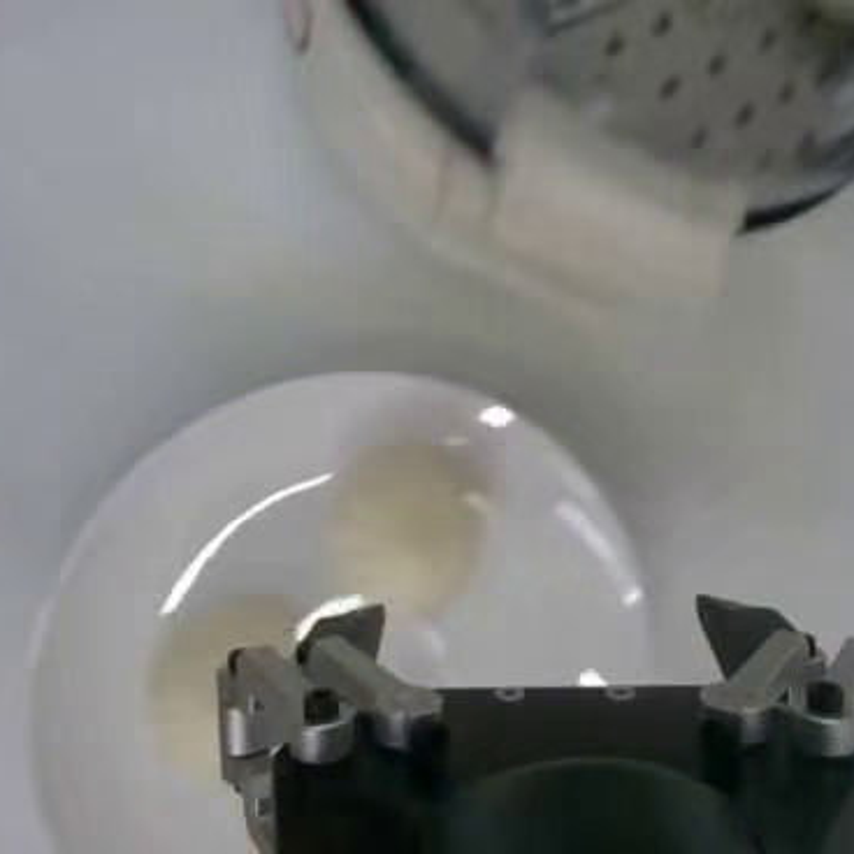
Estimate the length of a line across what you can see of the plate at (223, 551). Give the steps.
Actual size ≈ 29.9 cm
Opposite edges: (31, 714), (588, 476)
Size in the image = sqrt((588 - 31)^2 + (714 - 476)^2) = 606 px
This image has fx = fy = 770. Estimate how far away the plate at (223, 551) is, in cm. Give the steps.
Depth = focal length * actual size / size in the image = 770 * 29.9 / 606 = 38.0 cm
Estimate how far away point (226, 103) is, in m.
0.388
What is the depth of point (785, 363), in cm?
49.8
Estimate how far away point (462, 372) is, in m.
0.426
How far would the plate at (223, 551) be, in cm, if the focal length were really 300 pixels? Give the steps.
Depth = focal length * actual size / size in the image = 300 * 29.9 / 606 = 14.8 cm
